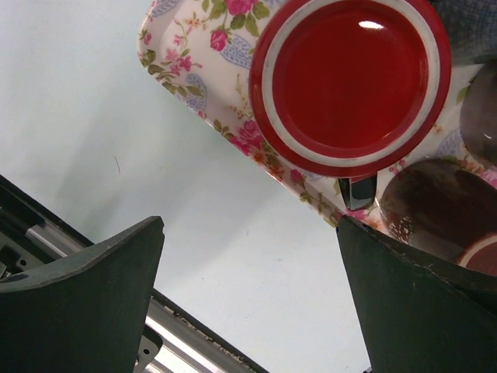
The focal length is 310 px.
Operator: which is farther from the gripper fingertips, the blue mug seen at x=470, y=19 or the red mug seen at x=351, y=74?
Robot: The blue mug
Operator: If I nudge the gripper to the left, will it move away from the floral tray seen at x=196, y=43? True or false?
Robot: False
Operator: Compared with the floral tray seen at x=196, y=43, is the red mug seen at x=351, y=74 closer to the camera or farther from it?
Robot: Closer
